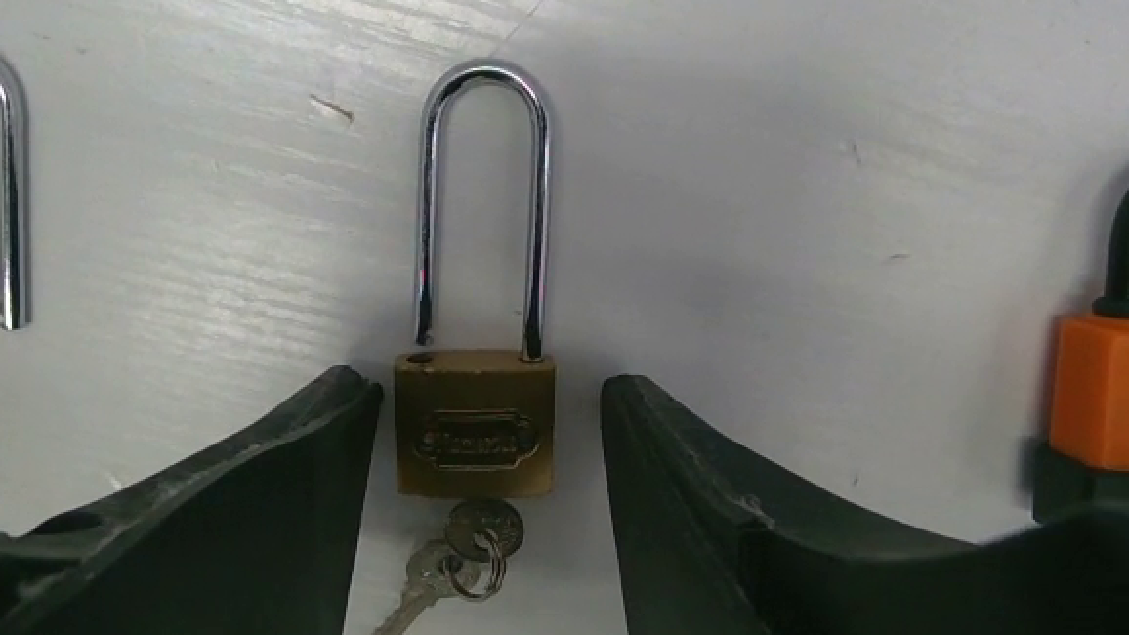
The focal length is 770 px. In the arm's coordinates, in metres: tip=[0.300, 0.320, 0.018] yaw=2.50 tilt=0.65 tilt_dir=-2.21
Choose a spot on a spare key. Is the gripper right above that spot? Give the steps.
Spare key: at (407, 600)
Where the gripper would land: (486, 390)
Gap right in the image ≈ -0.017 m
Gap up in the image ≈ -0.049 m
Image right, in the arm's axes = (cos(yaw), sin(yaw)) = (cos(2.50), sin(2.50)) = (-0.801, 0.598)
Image up, in the arm's axes = (-sin(yaw), cos(yaw)) = (-0.598, -0.801)
Move = gap right · image right + gap up · image up = -0.017 · (-0.801, 0.598) + (-0.049) · (-0.598, -0.801) = (0.043, 0.029) m
New position = tip + move = (0.300, 0.320) + (0.043, 0.029) = (0.343, 0.349) m
Distance to move = √(0.043² + 0.029²) = 0.052 m
Lined up (within 0.02 m)? 0.052 ≥ 0.02, so no
